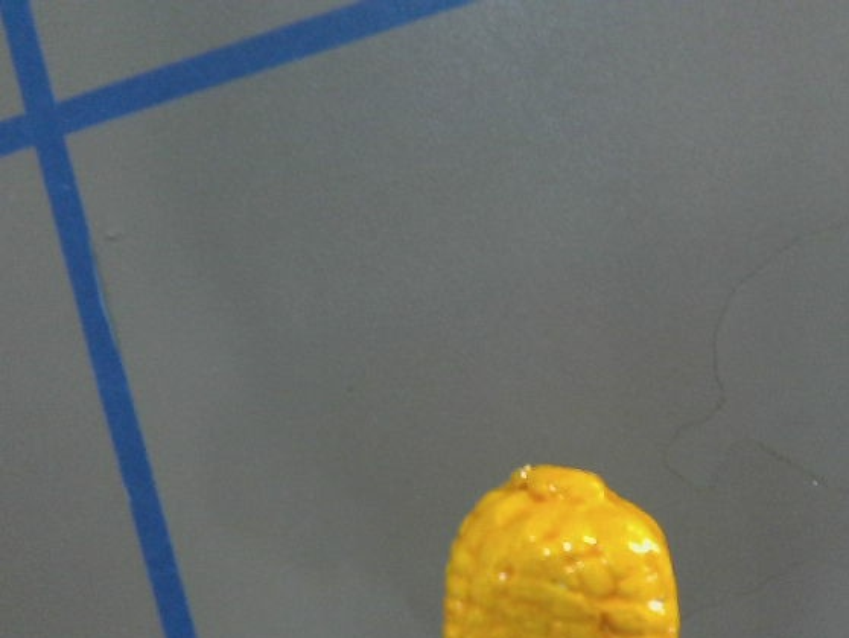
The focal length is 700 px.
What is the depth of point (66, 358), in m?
0.22
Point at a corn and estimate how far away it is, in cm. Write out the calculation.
Location: (563, 625)
Opposite edges: (446, 598), (676, 598)
Apparent size = 676 - 446 = 230 px
Real size ≈ 4.5 cm
Distance = focal length · real size / apparent size = 700 · 4.5 / 230 = 13.7 cm
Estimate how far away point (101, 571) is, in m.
0.22
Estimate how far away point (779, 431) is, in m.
0.20
